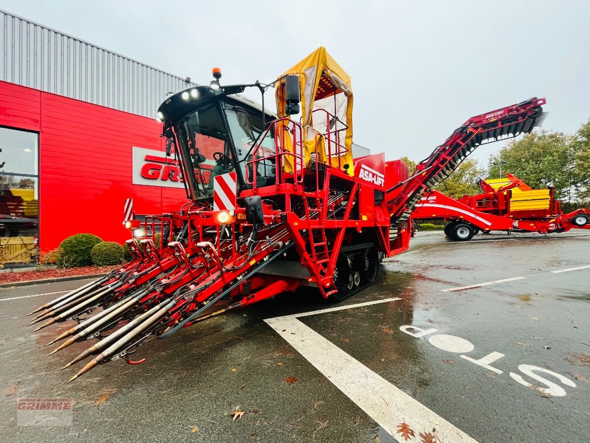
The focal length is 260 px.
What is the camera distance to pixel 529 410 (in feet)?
6.23

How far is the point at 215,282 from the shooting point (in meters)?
2.78

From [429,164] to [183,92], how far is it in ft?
23.1

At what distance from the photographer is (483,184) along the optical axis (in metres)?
15.7

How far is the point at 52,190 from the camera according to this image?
355 inches

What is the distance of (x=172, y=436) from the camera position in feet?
5.69

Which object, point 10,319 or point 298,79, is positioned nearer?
point 298,79

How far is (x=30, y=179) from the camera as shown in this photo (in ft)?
29.4

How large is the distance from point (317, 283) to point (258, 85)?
2.86 m

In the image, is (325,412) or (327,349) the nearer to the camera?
(325,412)

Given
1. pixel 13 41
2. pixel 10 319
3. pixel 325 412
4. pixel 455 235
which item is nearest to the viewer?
pixel 325 412

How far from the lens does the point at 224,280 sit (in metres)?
2.85

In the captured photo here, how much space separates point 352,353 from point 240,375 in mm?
1159

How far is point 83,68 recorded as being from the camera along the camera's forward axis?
10.1 m

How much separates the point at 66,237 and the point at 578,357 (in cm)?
1262

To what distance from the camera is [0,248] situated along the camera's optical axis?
8438 millimetres

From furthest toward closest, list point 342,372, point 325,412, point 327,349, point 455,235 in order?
point 455,235 > point 327,349 > point 342,372 > point 325,412

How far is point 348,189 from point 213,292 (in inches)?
133

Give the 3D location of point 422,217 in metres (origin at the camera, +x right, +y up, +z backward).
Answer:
(6.98, 0.20, -14.50)

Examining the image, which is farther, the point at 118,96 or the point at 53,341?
the point at 118,96

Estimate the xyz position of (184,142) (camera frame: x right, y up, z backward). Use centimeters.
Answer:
(-202, 145, -484)

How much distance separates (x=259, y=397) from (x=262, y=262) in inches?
60.7

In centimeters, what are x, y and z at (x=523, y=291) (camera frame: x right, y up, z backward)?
(439, -134, -508)
